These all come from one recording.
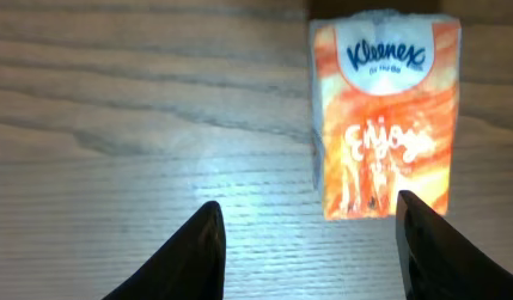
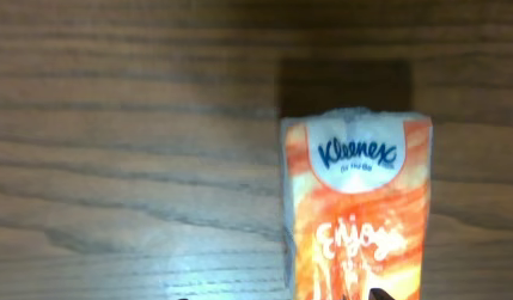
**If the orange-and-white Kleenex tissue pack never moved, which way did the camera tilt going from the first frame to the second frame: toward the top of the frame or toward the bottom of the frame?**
Toward the top of the frame

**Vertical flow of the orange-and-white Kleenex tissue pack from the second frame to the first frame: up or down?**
Up

